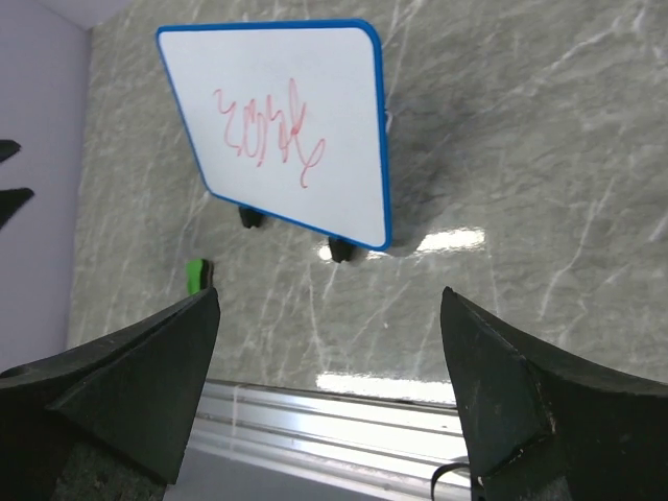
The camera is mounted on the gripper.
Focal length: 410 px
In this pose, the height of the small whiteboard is 15.5 centimeters.
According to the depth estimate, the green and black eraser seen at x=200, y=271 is 56.5 centimeters from the camera.
